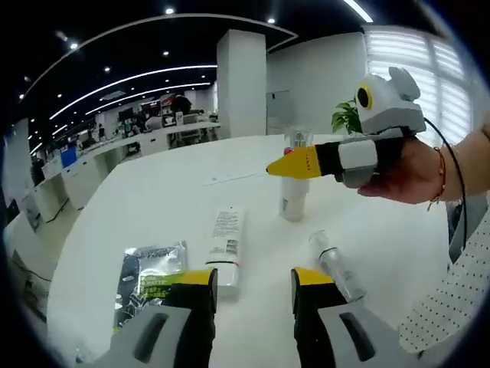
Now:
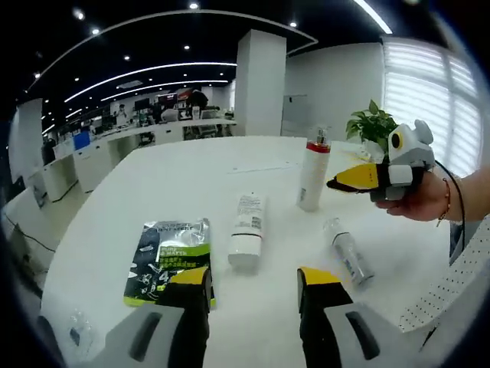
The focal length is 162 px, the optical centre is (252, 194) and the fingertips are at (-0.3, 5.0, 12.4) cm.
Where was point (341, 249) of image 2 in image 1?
[327, 268]
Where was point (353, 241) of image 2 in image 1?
[340, 257]
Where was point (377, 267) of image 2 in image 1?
[367, 283]
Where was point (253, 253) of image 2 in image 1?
[227, 284]
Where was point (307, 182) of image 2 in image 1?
[288, 190]
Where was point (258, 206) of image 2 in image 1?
[235, 224]
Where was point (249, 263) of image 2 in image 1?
[226, 293]
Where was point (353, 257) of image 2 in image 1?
[340, 278]
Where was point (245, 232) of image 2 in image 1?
[219, 259]
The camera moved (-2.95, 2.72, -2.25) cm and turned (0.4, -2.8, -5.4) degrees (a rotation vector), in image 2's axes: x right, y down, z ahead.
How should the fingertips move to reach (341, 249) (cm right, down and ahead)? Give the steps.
Same point in image 1: (327, 268)
Lens distortion: too large to triangulate
Estimated depth: about 19.8 cm
Right of the camera: about 12.7 cm
Down from the camera: about 7.9 cm
From the fingertips = (right, down, depth) - fingertips = (12.7, 7.9, 19.8) - (-0.3, 5.0, 12.4) = (13.0, 2.9, 7.4) cm
If I closed now, would that point be between the fingertips? no
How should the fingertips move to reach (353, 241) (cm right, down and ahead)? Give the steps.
Same point in image 1: (340, 257)
Lens distortion: too large to triangulate
Estimated depth: about 19.9 cm
Right of the camera: about 14.9 cm
Down from the camera: about 6.9 cm
From the fingertips = (right, down, depth) - fingertips = (14.9, 6.9, 19.9) - (-0.3, 5.0, 12.4) = (15.2, 1.9, 7.5) cm
If I closed now, would that point be between the fingertips? no
